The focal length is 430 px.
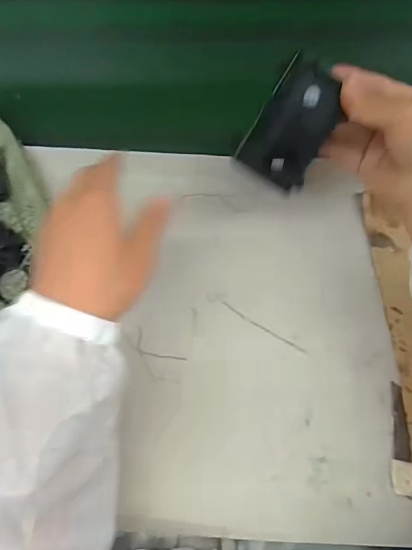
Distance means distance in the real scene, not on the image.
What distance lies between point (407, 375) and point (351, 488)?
0.121 metres

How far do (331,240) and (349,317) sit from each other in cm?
8.1

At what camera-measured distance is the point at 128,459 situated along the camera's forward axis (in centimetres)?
40.3

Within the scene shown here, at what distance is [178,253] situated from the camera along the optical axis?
1.529 feet

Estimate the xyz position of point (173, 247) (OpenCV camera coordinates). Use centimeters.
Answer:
(-3.6, -3.0, 46.7)

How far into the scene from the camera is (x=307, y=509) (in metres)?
0.389

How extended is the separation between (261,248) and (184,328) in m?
0.118

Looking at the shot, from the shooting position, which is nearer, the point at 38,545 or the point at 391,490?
the point at 38,545

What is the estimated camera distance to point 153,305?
0.450m

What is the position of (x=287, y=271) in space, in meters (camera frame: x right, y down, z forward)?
(0.085, -0.003, 0.452)

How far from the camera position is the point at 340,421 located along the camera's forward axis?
41.5 centimetres

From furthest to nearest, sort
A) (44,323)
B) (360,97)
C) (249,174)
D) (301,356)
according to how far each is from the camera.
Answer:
(301,356) > (249,174) > (360,97) > (44,323)

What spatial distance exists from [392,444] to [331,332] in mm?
116

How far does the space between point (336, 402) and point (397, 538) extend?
0.407 ft

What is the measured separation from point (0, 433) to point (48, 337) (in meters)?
0.063

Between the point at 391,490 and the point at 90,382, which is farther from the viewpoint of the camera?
the point at 391,490

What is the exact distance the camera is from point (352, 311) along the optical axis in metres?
0.448

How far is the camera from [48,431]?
0.250 m

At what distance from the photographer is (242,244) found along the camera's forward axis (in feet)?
1.530

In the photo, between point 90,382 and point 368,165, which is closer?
point 90,382

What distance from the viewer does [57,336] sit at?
0.258 metres

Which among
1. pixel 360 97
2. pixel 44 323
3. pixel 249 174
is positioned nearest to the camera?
pixel 44 323

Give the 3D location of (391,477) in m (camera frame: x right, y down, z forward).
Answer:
(0.171, 0.187, 0.397)
